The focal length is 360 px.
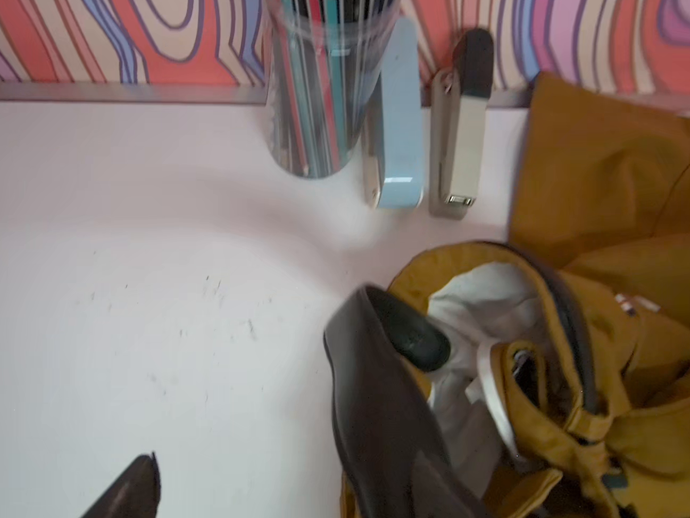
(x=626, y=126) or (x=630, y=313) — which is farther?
(x=626, y=126)

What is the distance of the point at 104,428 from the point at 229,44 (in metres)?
0.332

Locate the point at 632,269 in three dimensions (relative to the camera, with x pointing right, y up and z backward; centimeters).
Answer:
(23.1, -0.9, -34.0)

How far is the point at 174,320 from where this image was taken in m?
0.280

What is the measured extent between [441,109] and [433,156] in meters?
0.042

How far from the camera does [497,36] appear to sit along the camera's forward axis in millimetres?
376

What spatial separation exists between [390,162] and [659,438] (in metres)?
0.243

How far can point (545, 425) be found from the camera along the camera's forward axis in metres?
0.226

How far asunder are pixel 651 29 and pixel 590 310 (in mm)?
285

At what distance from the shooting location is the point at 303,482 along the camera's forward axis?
0.264 meters

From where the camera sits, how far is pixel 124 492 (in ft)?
0.215

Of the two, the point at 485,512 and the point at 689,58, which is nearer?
the point at 485,512

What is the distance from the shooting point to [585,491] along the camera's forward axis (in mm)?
214

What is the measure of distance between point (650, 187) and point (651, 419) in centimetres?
23.1

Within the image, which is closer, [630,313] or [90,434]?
[90,434]

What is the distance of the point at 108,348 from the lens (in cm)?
26.3

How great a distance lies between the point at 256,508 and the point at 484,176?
13.44 inches

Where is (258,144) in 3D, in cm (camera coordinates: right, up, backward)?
(-8.6, 10.5, -34.3)

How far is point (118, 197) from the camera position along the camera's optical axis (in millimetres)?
302

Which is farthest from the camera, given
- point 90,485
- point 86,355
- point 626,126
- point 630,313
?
point 626,126

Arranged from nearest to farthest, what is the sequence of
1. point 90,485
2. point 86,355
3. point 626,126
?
point 90,485 < point 86,355 < point 626,126

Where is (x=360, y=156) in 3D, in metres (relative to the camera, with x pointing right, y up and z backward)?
(0.012, 0.092, -0.358)

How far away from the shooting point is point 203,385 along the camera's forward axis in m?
0.269
